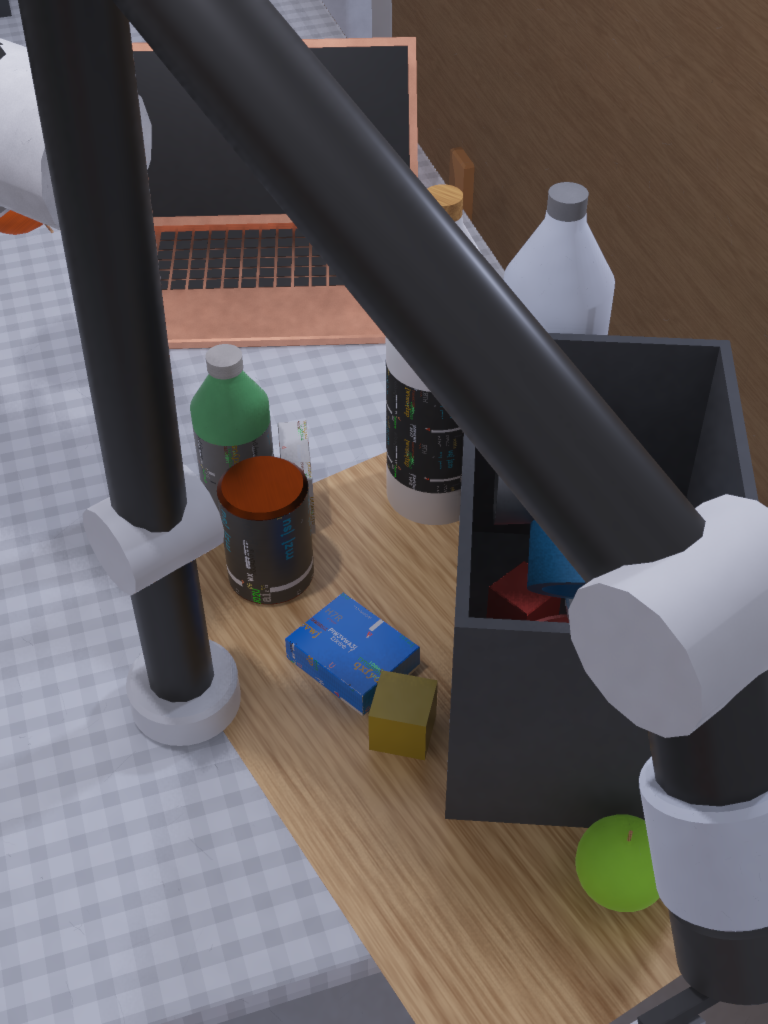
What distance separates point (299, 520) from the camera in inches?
41.46

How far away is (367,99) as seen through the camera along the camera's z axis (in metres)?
1.467

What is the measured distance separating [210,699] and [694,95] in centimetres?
89.4

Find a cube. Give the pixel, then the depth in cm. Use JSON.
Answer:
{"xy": [402, 715], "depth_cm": 97.4}

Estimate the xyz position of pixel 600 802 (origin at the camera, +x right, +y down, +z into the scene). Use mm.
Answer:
(154, 207, 931)

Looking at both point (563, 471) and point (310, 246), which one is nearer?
point (563, 471)

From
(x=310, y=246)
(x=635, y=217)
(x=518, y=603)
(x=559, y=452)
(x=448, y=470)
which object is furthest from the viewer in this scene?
(x=635, y=217)

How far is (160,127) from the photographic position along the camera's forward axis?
1.468 meters

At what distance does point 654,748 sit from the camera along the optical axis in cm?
51.4

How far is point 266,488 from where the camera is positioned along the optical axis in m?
1.050

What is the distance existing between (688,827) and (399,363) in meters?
0.618

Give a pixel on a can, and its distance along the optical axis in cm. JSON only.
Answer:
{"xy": [266, 529], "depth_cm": 103.9}

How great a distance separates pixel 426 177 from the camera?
158.9cm

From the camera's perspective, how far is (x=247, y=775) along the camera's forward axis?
99.0 cm

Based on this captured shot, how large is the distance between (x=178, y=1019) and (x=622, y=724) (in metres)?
0.351

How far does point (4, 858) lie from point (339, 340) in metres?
0.635

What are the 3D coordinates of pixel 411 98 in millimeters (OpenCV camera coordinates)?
(31, -464, 1468)

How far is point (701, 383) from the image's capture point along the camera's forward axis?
1026mm

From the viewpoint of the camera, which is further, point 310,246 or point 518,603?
point 310,246
